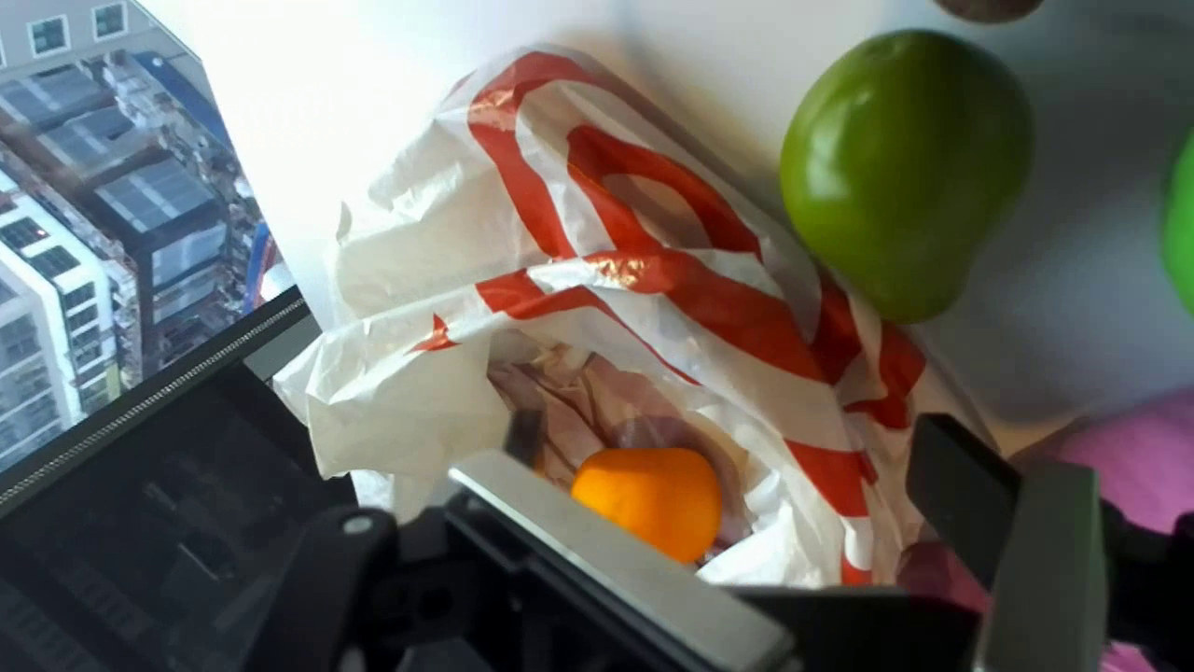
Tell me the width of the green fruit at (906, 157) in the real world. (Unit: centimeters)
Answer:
6.3cm or so.
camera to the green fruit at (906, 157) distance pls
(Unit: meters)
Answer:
Looks like 0.175m.
